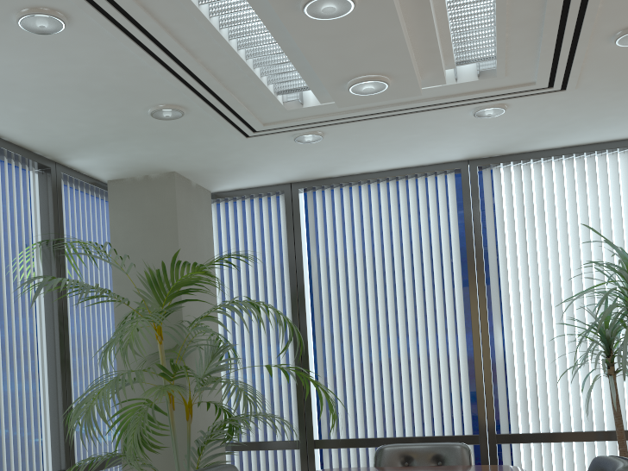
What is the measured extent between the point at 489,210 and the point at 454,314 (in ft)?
2.99

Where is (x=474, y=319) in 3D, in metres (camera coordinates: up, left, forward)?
(-0.69, -1.31, 6.26)

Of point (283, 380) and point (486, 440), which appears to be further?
point (283, 380)

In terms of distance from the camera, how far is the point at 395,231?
21.8 ft

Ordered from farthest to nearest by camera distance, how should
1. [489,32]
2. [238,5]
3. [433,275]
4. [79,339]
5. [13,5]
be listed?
[433,275], [79,339], [489,32], [238,5], [13,5]

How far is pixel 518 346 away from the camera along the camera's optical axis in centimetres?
626

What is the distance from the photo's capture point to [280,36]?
363cm

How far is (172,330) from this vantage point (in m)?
5.96

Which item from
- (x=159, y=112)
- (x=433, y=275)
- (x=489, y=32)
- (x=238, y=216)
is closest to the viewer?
(x=489, y=32)

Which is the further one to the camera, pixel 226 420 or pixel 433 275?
pixel 433 275

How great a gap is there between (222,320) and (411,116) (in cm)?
268

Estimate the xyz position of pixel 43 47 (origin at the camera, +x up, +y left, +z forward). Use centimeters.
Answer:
(90, 131, 377)

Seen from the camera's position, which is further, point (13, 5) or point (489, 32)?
point (489, 32)

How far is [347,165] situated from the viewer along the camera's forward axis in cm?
636

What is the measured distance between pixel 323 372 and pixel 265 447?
840 mm

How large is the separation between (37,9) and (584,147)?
4.41 m

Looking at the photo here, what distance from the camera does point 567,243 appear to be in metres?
6.28

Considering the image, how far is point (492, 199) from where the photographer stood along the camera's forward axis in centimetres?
653

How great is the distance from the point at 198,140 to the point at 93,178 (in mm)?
1258

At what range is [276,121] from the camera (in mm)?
5129

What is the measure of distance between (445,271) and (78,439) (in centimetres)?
330

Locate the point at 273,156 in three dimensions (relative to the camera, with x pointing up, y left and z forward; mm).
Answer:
(596, 317, 5950)

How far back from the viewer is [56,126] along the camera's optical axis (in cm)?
489
